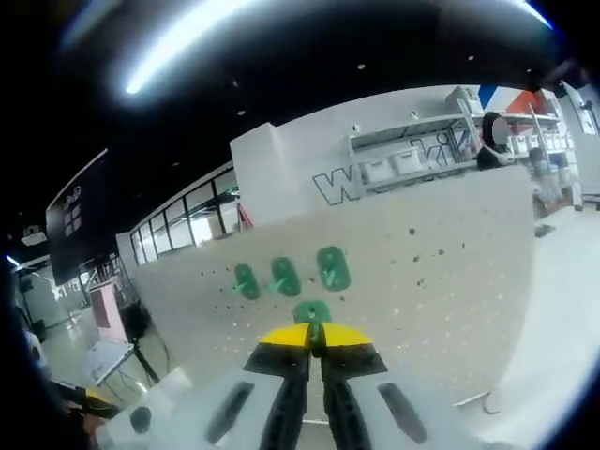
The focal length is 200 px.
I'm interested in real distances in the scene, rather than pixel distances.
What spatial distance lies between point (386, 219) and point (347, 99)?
113.90 inches

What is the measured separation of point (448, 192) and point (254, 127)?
3.052 metres

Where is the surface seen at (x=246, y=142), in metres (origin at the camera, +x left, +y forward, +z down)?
(1.001, 2.669, -1.310)

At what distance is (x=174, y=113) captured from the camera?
1.650 meters

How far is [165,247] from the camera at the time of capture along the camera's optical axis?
445.5 centimetres

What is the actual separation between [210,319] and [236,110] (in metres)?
2.623

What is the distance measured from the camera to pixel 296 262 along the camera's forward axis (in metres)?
0.193

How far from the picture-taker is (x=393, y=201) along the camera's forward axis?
162mm

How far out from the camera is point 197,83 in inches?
54.85

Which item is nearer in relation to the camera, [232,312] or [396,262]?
[396,262]

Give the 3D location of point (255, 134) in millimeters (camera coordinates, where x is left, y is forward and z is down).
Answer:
(843, 2608, -1410)

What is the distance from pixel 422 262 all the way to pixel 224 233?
13.507 ft

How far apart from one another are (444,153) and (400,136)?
0.728 meters

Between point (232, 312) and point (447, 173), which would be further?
point (447, 173)

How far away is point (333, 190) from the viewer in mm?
2615

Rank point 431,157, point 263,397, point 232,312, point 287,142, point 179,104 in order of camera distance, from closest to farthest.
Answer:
point 263,397, point 232,312, point 179,104, point 431,157, point 287,142

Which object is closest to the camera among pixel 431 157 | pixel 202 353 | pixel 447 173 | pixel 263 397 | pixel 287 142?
pixel 263 397

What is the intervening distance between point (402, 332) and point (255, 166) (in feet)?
9.322

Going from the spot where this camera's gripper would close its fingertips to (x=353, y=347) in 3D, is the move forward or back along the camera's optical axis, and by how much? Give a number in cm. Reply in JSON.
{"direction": "back", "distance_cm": 4.9}

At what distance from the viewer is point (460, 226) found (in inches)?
5.79

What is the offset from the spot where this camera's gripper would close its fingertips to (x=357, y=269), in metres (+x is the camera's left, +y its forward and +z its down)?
(-0.031, 0.051, -0.019)

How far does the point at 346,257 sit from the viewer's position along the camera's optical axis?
0.180 metres

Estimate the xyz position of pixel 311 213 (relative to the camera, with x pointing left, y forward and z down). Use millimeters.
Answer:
(1, 183, -15)

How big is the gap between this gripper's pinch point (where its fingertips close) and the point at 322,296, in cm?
6.5

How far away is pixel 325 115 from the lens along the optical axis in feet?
8.131

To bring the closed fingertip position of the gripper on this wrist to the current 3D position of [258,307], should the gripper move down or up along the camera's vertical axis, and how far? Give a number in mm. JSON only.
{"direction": "down", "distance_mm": 37}

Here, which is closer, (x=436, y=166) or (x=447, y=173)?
(x=447, y=173)
